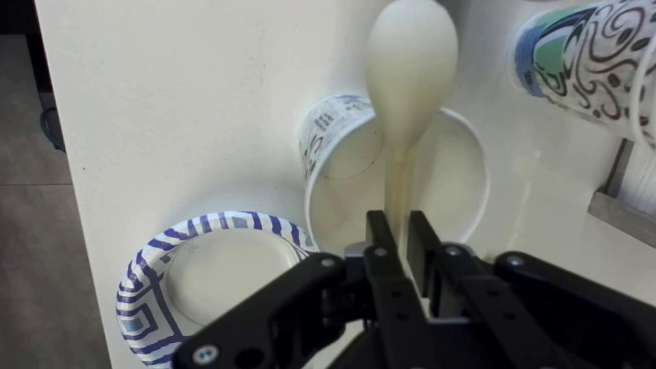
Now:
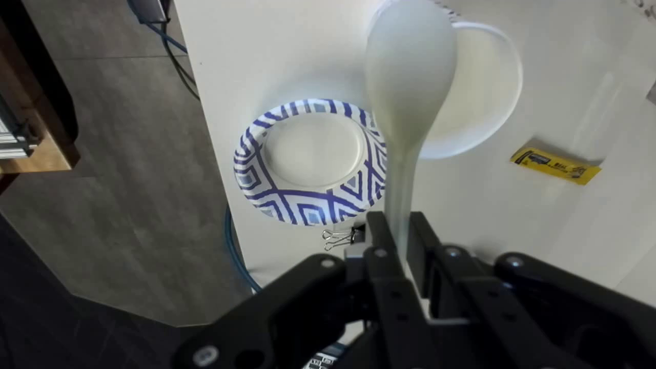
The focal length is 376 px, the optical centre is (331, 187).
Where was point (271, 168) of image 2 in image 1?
[175, 306]
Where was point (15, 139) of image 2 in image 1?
out of view
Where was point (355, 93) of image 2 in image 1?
[284, 208]
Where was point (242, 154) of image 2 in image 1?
[129, 287]
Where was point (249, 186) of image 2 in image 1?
[137, 335]
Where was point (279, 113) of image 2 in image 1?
[184, 229]
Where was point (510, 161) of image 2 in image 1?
hidden
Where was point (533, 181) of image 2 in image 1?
hidden
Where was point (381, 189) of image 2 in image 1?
hidden
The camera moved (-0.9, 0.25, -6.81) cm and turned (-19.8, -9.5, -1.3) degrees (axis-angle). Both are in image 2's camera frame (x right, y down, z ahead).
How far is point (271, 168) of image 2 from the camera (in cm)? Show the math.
In image 1: (175, 306)
Lens distortion: small
Without the rotation = (175, 306) rotated by (19.8, 9.5, 1.3) degrees = (248, 167)
Shift in x = 248 − 271 = -23 px
Pixels from centre = 248 − 331 = -83 px
Depth = (focal length × move right − pixels from centre × move ahead) ÷ shift = (376 × (-0.9) − (-83) × (-6.81)) ÷ (-23) = (-338.4 − 565.23) ÷ (-23) = -903.63 ÷ (-23) = 39.3 cm
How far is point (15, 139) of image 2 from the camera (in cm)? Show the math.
In image 1: out of view, so can't triangulate
Depth ≈ 45.4 cm
